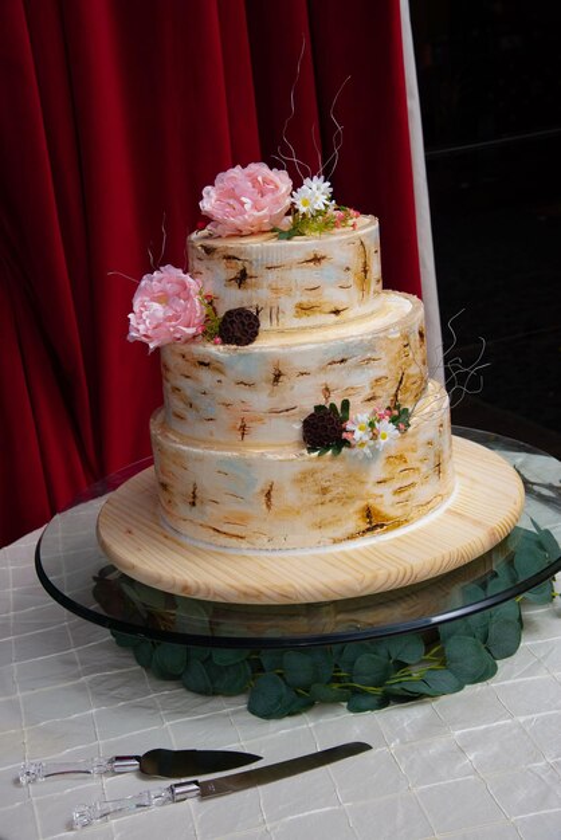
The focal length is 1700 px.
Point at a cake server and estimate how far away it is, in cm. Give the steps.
Pixel: (218, 784)
Edge pixels: (75, 819), (371, 746)
Size in the image = √((371 − 75)² + (819 − 746)²) = 305 px
True size ≈ 26.6 cm
Distance from the camera = focal length × true size ÷ size in the image = 1700 × 26.6 ÷ 305 = 148.3 cm
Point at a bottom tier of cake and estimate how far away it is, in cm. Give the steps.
Pixel: (303, 486)
Edge pixels: (159, 499), (451, 470)
Size in the image = √((451 − 159)² + (499 − 470)²) = 293 px
True size ≈ 28.6 cm
Distance from the camera = focal length × true size ÷ size in the image = 1700 × 28.6 ÷ 293 = 165.9 cm
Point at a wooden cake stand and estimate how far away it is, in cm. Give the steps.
Pixel: (328, 565)
Edge pixels: (114, 561), (517, 521)
Size in the image = √((517 − 114)² + (561 − 521)²) = 405 px
True size ≈ 39.0 cm
Distance from the camera = focal length × true size ÷ size in the image = 1700 × 39.0 ÷ 405 = 163.7 cm
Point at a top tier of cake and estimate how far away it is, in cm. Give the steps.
Pixel: (293, 274)
Edge pixels: (189, 271), (380, 277)
Size in the image = √((380 − 189)² + (277 − 271)²) = 191 px
True size ≈ 18.5 cm
Distance from the camera = focal length × true size ÷ size in the image = 1700 × 18.5 ÷ 191 = 164.7 cm
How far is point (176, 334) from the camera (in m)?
1.637
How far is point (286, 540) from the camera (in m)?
1.642
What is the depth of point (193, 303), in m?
1.632
